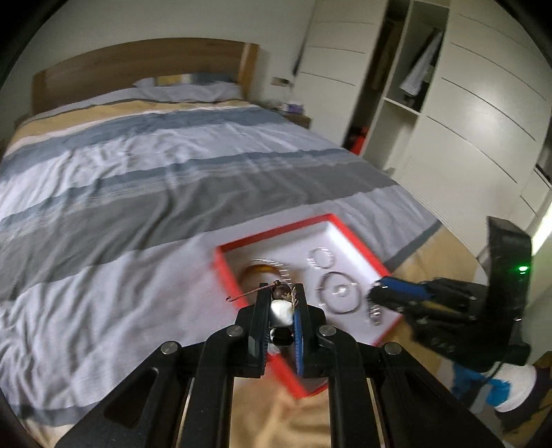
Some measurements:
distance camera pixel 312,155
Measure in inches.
25.7

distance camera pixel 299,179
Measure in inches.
19.9

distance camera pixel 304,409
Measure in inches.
6.6

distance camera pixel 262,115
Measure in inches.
38.2

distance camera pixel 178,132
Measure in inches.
24.6

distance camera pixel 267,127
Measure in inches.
32.5

